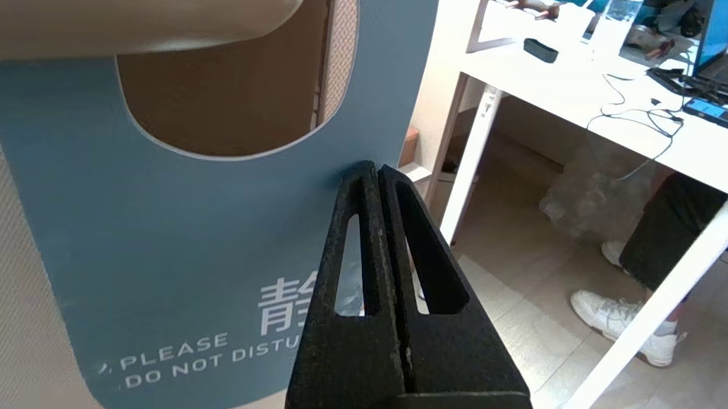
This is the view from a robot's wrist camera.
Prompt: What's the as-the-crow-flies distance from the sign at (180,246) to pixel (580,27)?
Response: 1133 millimeters.

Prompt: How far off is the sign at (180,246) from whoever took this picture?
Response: 118 millimeters.

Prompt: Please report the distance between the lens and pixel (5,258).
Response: 147 millimeters.

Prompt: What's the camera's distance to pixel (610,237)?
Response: 1613 millimeters.

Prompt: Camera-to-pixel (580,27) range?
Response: 1036 millimeters.

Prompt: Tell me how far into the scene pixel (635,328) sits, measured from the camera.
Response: 927 millimeters.

